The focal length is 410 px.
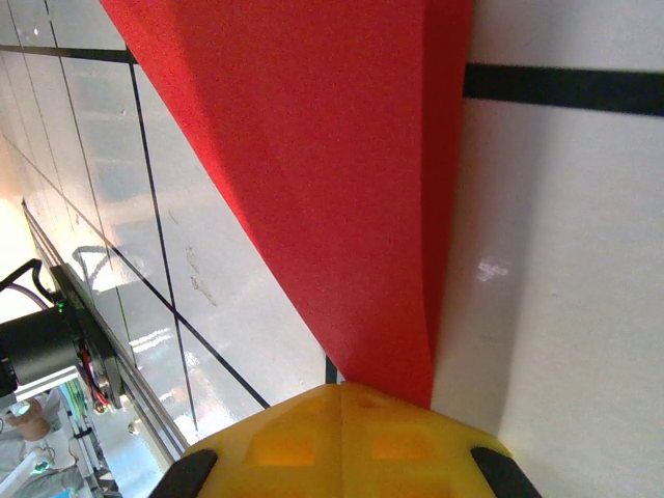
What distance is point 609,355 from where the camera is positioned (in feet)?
0.160

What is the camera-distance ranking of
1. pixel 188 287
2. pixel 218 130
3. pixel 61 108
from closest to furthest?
pixel 218 130, pixel 188 287, pixel 61 108

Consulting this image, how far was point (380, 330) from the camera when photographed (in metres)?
0.077

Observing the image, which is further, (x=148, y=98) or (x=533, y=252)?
(x=148, y=98)

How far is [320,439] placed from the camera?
0.219ft

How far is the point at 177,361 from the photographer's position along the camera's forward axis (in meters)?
0.197

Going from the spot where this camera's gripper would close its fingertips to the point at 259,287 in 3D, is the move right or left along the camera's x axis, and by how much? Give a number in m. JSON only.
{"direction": "left", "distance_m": 0.022}

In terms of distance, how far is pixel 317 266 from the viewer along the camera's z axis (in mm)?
84

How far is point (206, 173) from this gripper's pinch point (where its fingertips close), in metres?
0.071

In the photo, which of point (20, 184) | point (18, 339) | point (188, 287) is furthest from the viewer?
point (20, 184)

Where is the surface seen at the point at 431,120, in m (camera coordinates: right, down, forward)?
(0.013, -0.018, 0.055)

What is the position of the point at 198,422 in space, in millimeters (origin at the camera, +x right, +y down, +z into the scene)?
(-66, 84, 202)

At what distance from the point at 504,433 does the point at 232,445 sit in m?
0.043

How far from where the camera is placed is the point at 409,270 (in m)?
0.066

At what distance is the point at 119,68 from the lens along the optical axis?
0.468 feet

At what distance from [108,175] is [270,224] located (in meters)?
0.141

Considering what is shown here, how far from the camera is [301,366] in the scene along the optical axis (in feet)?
0.351

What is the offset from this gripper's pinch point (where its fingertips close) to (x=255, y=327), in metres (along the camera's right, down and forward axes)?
(-0.024, -0.013, 0.028)

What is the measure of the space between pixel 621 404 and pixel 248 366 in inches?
4.18

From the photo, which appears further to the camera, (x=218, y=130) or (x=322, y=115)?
(x=218, y=130)

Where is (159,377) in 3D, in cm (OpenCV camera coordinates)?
(-10.1, 7.3, 23.9)

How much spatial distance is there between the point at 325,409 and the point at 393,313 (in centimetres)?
2.2

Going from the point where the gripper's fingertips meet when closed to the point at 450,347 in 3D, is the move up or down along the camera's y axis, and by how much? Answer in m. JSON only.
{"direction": "up", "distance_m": 0.019}

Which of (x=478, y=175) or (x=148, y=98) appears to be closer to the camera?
(x=478, y=175)

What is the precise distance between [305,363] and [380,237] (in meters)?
0.050

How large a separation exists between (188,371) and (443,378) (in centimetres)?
15.1

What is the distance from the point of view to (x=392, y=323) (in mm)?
74
